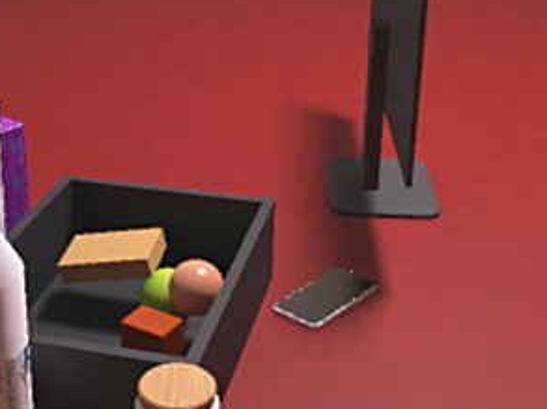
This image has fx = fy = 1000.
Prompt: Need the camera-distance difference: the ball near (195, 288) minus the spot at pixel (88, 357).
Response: approximately 0.16 m

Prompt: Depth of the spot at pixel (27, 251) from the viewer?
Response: approximately 1.26 m

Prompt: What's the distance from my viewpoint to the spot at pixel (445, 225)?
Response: approximately 1.56 m

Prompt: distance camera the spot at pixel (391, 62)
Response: approximately 1.52 m

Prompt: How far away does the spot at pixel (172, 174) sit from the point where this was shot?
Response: approximately 1.70 m

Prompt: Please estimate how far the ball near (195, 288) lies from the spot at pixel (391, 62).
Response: approximately 0.54 m

